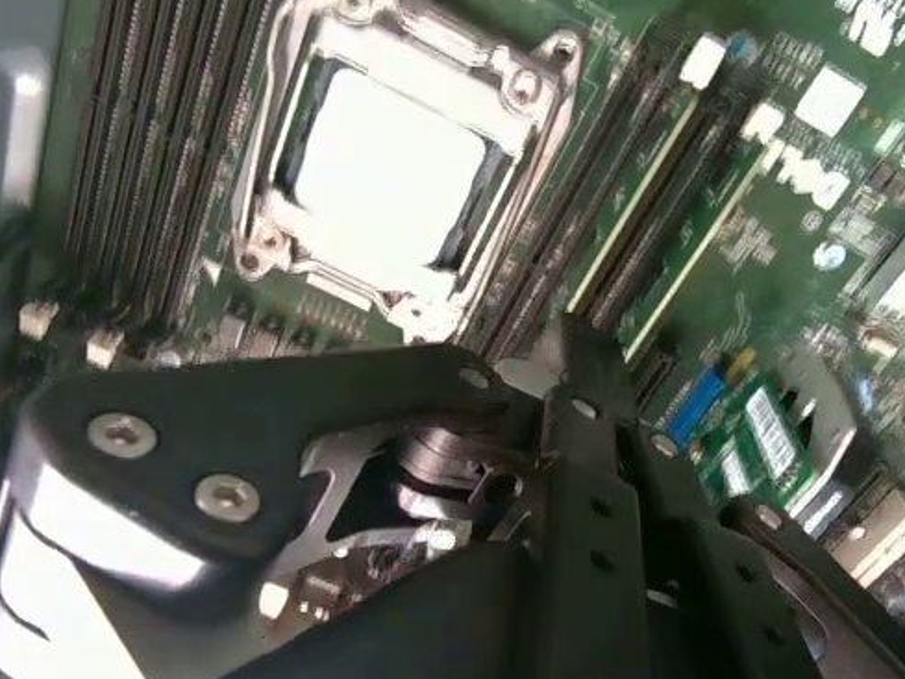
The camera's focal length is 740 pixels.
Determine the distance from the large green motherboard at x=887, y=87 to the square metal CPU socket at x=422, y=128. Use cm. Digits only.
12.0

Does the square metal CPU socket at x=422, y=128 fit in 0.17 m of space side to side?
Yes.

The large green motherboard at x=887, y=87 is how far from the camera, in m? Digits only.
0.187

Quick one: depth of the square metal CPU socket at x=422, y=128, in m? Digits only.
0.191

